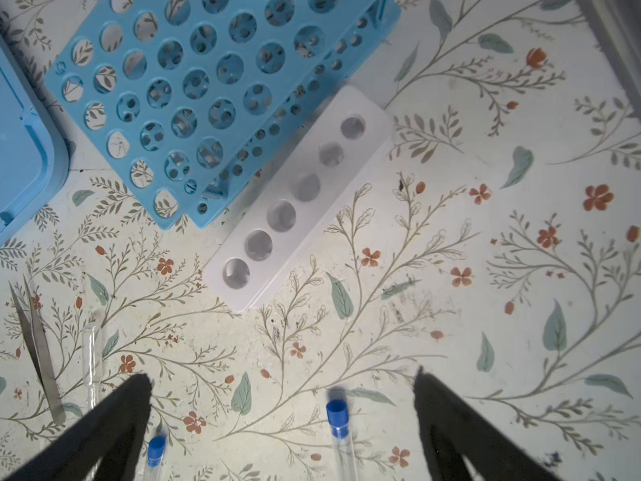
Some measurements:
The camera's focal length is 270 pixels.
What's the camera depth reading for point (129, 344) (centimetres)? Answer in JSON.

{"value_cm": 21.6}

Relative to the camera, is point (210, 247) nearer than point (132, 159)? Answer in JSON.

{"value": false}

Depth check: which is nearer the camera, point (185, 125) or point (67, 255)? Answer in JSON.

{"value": "point (185, 125)"}

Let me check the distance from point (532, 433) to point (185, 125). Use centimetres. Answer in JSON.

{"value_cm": 29.8}

